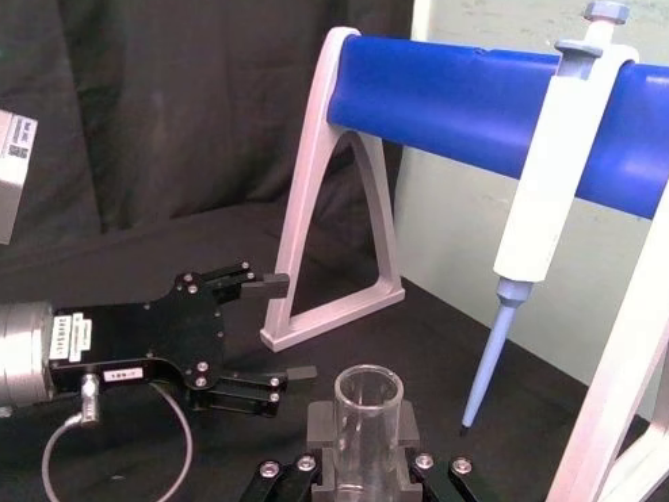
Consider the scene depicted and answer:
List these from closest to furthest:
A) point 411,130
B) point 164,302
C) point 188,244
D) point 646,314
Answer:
point 646,314
point 164,302
point 411,130
point 188,244

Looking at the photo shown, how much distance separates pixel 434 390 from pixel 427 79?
25.9 centimetres

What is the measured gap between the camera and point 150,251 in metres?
0.671

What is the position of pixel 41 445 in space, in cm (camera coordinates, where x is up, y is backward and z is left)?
(-14.3, -38.3, 21.5)

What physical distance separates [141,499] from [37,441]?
0.102 meters

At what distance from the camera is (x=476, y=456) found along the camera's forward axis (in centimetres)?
40.3

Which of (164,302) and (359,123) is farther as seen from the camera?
(359,123)

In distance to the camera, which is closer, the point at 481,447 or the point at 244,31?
the point at 481,447

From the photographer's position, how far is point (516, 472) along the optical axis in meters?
0.393

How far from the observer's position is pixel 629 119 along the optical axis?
0.853 ft

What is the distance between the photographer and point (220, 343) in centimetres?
32.0

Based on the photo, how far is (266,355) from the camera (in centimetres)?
49.3

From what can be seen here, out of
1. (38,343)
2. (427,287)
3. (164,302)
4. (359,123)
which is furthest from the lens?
(427,287)

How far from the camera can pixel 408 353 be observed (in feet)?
1.659

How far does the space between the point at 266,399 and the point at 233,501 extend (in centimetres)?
9.3

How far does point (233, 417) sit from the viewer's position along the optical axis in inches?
16.48

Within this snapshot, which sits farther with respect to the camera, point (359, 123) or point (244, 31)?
point (244, 31)

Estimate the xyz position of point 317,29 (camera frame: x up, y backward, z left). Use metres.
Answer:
(0.316, -0.752, 0.024)

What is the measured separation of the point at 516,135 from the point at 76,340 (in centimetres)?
27.6

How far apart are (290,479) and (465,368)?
1.255 ft

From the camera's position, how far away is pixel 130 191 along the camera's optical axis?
2.337 feet

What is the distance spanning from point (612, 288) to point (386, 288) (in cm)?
35.4

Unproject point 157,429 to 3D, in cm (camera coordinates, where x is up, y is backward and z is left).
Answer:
(-13.7, -40.3, 13.5)
